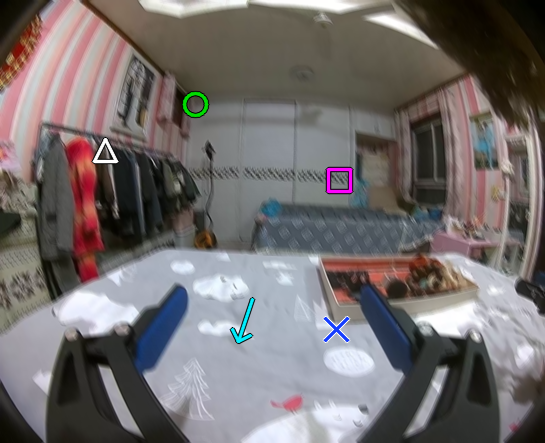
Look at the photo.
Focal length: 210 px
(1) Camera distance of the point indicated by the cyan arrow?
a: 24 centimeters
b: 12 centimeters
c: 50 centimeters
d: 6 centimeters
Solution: a
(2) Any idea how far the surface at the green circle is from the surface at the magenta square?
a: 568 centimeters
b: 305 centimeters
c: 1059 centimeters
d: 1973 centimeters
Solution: b
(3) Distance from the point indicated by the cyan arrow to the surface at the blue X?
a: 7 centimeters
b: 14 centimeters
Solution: b
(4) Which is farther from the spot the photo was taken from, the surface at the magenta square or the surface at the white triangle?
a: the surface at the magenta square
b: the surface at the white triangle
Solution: a
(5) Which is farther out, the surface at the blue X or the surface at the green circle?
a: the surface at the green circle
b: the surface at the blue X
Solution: a
